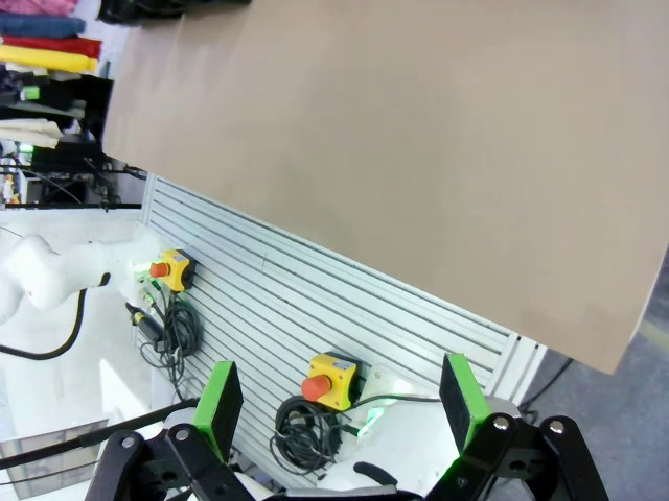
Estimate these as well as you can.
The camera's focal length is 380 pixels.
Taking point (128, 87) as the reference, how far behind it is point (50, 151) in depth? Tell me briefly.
Estimated 60.2 inches.
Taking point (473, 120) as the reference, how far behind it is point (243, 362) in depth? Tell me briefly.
Estimated 17.4 inches.
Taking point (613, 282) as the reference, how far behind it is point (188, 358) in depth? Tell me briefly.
Estimated 24.7 inches.
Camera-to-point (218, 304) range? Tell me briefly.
It's about 33.5 inches away.
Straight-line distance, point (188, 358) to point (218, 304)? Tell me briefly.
~8.6 inches
